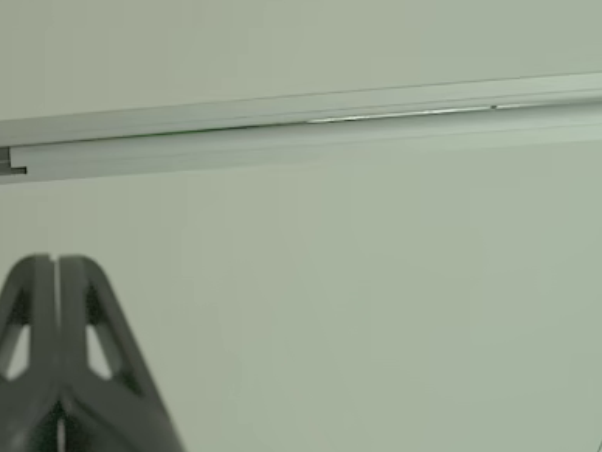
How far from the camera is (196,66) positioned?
0.738 m

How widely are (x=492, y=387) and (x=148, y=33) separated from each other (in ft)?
2.199

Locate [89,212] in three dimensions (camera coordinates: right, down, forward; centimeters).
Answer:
(-22.0, -1.4, 78.1)

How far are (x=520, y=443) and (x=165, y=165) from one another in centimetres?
68.5

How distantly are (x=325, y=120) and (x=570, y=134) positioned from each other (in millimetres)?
262

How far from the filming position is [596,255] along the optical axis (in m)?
1.020

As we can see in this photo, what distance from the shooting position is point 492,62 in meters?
0.845

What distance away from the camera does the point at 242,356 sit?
95.0 cm

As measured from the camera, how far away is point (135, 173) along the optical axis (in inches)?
30.52

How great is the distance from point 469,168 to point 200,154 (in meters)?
0.297

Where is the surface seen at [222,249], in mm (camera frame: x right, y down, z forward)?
(-87, 27, 862)

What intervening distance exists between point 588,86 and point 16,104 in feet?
1.889

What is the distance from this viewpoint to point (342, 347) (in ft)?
3.238

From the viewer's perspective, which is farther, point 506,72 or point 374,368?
point 374,368

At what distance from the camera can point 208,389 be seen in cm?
96.2

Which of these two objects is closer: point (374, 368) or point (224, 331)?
point (224, 331)

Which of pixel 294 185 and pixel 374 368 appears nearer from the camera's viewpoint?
pixel 294 185

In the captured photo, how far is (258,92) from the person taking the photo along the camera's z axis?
77.6 centimetres

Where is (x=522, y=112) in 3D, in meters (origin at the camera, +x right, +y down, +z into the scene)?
(0.217, -0.116, 0.872)

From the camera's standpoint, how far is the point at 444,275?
97.0cm

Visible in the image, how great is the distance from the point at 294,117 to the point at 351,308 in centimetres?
26.8
